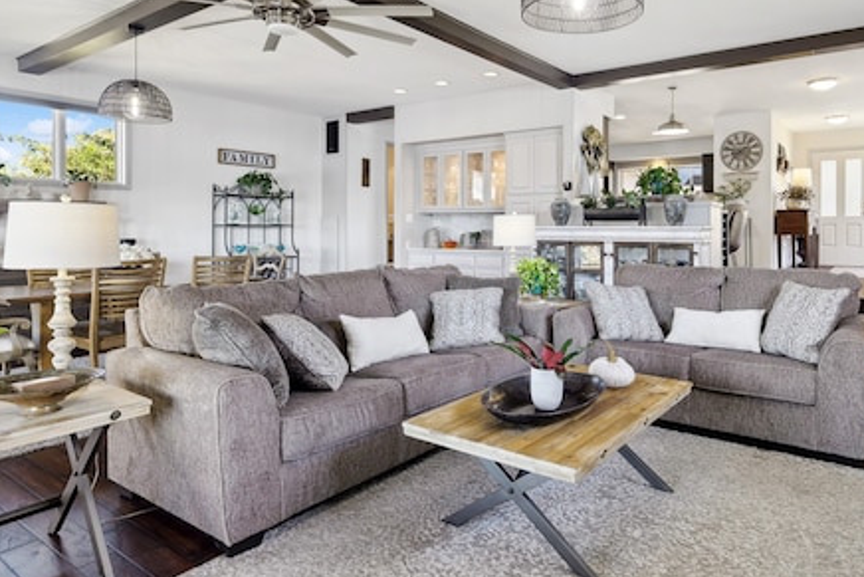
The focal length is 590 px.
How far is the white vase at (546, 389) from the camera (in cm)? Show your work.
Opposite edges: (546, 368), (546, 412)
Actual span ≈ 16.6 cm
Span in pixels = 412 - 368 = 44 px
Distance = focal length × actual span / span in pixels = 590 × 16.6 / 44 = 222.6 cm
